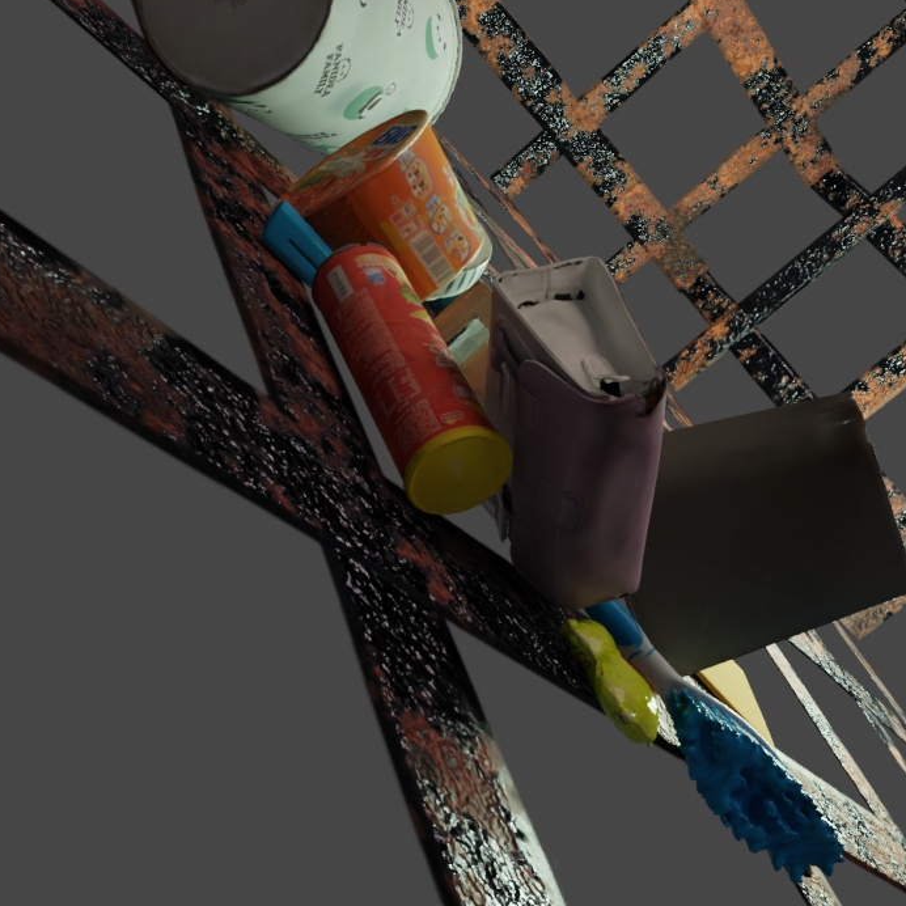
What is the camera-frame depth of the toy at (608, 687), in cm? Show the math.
Edge pixels: (565, 621), (657, 738)
True size across the line of sight ≈ 10.0 cm
Size in pixels = sqrt((657 - 565)^2 + (738 - 621)^2) = 149 px
Focal length ≈ 1200 px
Distance = focal length * true size / size in pixels = 1200 * 10.0 / 149 = 80.5 cm
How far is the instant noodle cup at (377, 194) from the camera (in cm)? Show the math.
Edge pixels: (279, 259), (453, 167)
True size across the line of sight ≈ 15.8 cm
Size in pixels = sqrt((453 - 279)^2 + (259 - 167)^2) = 197 px
Distance = focal length * true size / size in pixels = 1200 * 15.8 / 197 = 96.2 cm
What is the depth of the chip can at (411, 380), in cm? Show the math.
Edge pixels: (351, 245), (476, 507)
True size across the line of sight ≈ 19.7 cm
Size in pixels = sqrt((476 - 351)^2 + (507 - 245)^2) = 290 px
Distance = focal length * true size / size in pixels = 1200 * 19.7 / 290 = 81.5 cm
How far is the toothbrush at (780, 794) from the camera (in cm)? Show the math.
Edge pixels: (736, 742), (831, 862)
True size across the line of sight ≈ 12.8 cm
Size in pixels = sqrt((831 - 736)^2 + (862 - 742)^2) = 153 px
Distance = focal length * true size / size in pixels = 1200 * 12.8 / 153 = 100.4 cm
